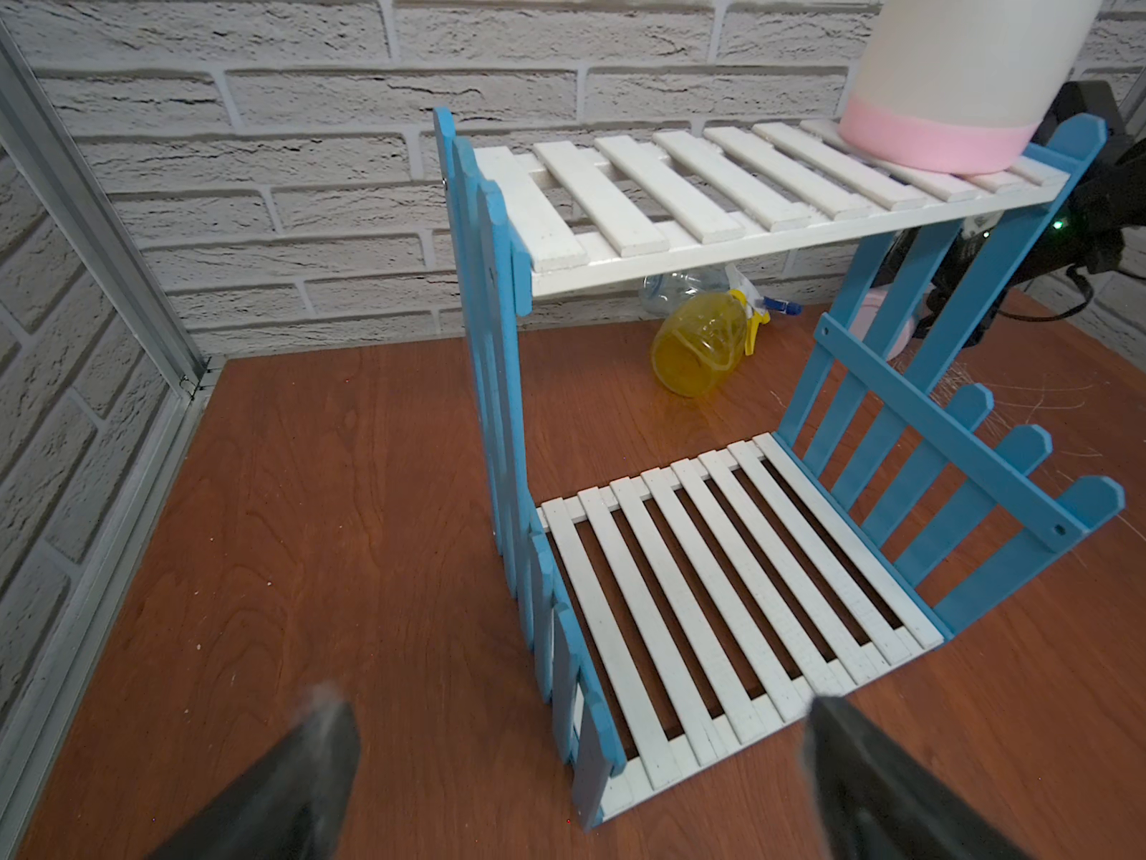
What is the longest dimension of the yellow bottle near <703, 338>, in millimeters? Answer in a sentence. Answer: I'd say 132 mm.
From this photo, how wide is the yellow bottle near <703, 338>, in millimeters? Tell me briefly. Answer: Looks like 86 mm.
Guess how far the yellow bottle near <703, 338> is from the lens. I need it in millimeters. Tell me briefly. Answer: 511 mm.
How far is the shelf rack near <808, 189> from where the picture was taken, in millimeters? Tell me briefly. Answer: About 202 mm.
